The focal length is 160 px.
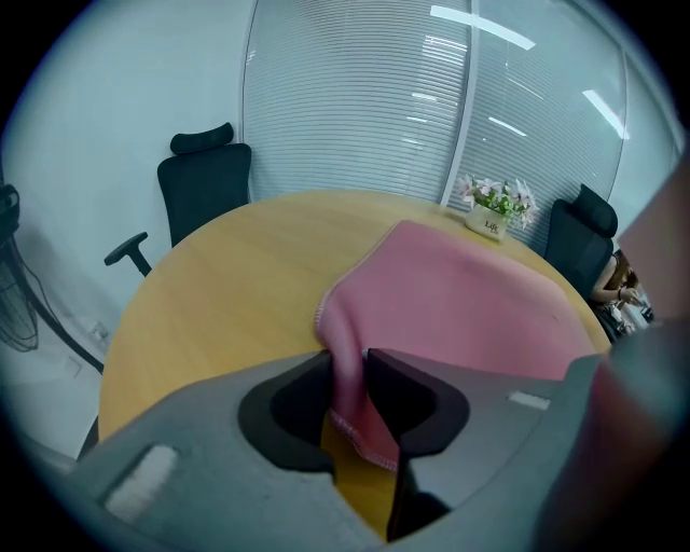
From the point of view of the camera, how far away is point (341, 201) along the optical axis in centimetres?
46.9

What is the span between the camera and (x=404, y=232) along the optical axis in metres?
0.301

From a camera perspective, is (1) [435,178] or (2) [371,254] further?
(1) [435,178]

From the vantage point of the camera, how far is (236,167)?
666 millimetres

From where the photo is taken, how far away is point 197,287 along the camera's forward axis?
5.90 inches

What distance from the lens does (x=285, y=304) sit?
0.149 metres

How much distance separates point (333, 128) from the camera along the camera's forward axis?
59.0 centimetres

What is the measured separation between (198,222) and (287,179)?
1.700 ft

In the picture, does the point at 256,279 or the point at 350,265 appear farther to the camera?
the point at 350,265

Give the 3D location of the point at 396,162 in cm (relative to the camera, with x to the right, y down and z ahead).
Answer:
(21.6, -49.2, 62.2)

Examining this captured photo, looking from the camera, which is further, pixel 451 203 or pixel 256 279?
pixel 451 203

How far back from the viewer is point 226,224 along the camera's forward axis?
0.284m

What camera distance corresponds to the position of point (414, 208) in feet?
1.644

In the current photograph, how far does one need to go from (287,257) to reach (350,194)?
0.448m

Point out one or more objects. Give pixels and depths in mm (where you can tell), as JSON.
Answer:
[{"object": "pink desk mat", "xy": [474, 302]}, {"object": "flower pot", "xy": [491, 215], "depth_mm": 353}, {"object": "table", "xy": [237, 280], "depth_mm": 166}]

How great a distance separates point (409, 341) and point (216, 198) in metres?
0.995

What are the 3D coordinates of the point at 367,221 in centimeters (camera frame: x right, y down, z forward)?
(4.3, -11.4, 34.6)

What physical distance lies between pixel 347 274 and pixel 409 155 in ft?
2.298
